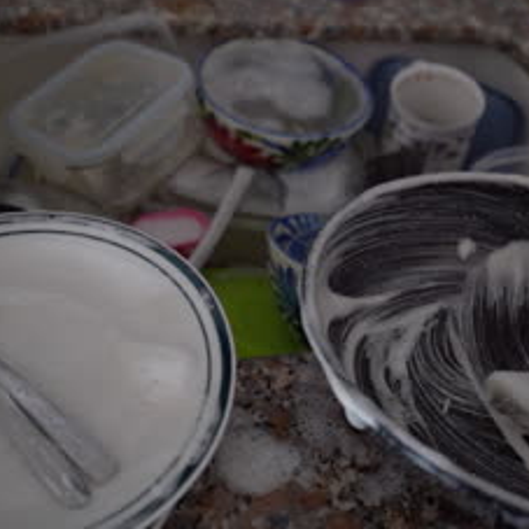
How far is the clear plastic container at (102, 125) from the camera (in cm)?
68.8
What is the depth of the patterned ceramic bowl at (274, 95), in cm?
77.4
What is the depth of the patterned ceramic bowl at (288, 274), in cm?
56.7
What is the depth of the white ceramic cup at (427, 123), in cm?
76.5
